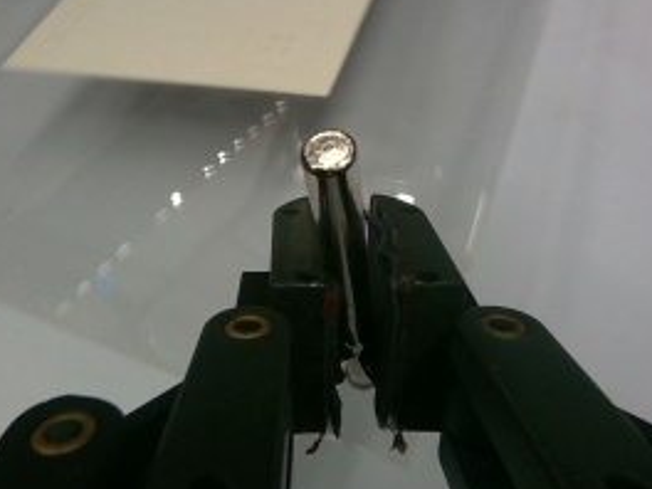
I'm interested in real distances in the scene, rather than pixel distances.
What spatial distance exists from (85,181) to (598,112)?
20.0 centimetres

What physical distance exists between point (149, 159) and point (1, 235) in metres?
0.07

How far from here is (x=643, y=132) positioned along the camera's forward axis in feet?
0.59

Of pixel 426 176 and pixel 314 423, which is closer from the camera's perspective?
pixel 314 423

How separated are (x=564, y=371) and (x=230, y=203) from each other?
152 millimetres

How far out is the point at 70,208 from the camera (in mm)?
216

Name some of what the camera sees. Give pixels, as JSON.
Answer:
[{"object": "beige sheet", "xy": [228, 3]}, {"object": "shiny metal stud", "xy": [329, 151]}]

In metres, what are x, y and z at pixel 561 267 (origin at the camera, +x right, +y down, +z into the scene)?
(0.069, 0.007, 0.162)

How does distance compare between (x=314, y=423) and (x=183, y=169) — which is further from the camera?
(x=183, y=169)

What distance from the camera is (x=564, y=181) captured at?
175 mm

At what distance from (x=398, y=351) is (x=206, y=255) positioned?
12.3 cm

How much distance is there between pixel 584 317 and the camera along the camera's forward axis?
0.15 meters

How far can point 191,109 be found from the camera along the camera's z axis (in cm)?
23.0

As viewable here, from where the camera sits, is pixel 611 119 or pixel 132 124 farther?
pixel 132 124

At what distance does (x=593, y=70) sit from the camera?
0.19m

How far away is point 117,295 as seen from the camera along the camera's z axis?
0.19 meters

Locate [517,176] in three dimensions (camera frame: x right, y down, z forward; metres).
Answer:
(0.063, -0.023, 0.180)

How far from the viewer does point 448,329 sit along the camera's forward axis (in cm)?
7.9
